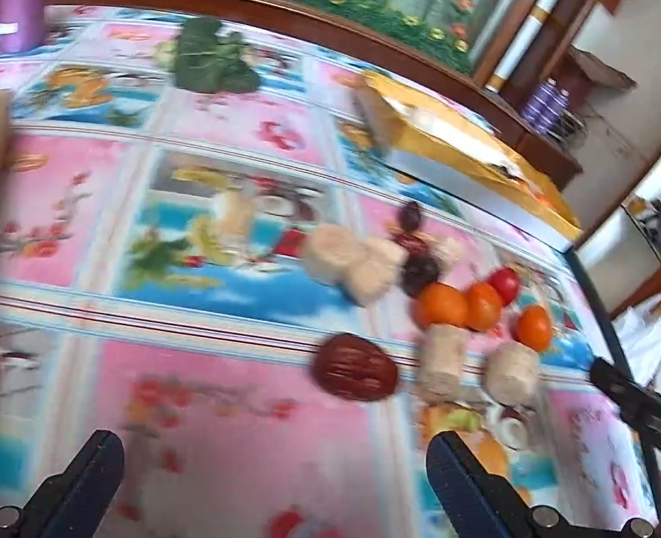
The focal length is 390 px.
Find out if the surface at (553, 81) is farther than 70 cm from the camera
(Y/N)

Y

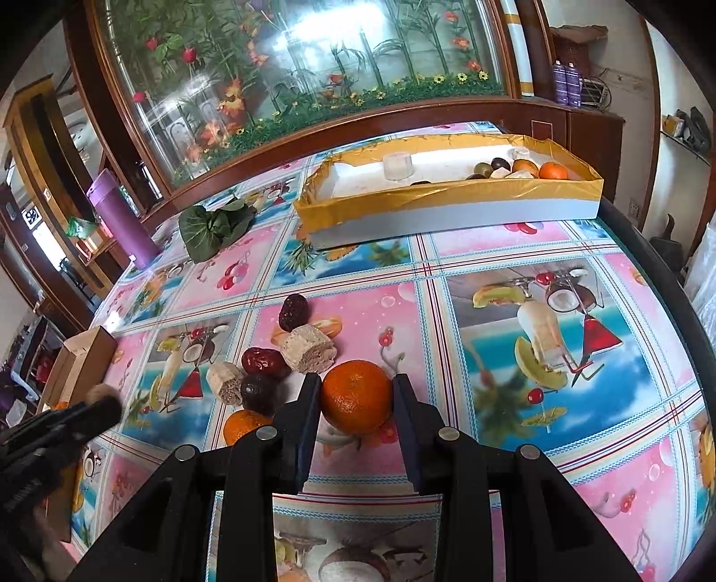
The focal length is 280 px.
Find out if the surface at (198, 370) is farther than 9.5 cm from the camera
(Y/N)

Y

